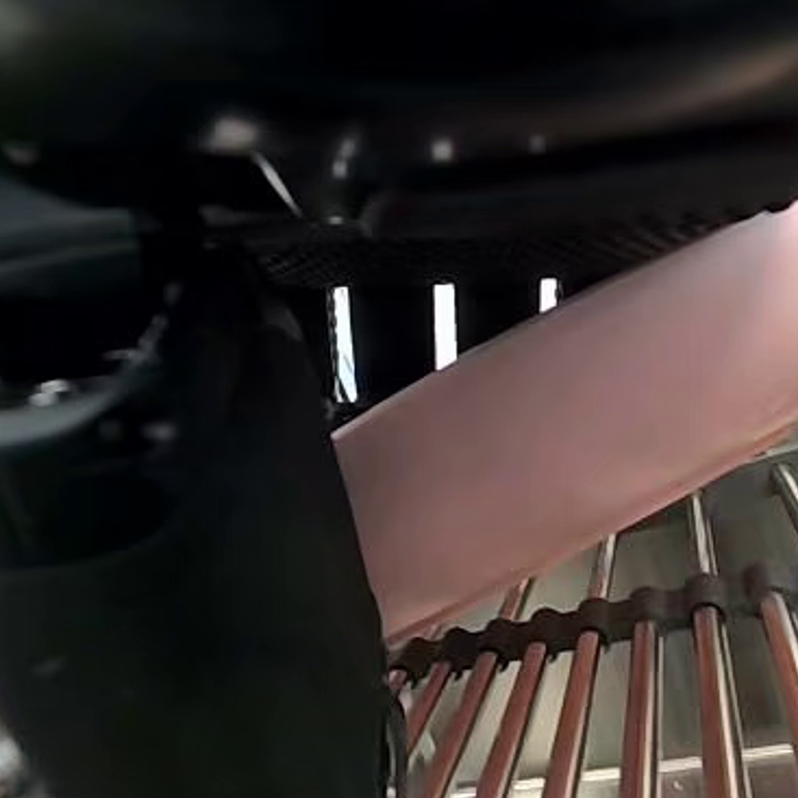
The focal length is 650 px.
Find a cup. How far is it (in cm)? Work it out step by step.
Location: (659, 390)
Edges: (587, 294), (690, 491)
Size in the image = sqrt((690 - 587)^2 + (491 - 294)^2) = 222 px
Physical size: about 3.1 cm
Distance from the camera = focal length * physical size / size in the image = 650 * 3.1 / 222 = 9.1 cm
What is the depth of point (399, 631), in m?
0.09
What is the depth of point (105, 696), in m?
0.06
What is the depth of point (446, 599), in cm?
9.1
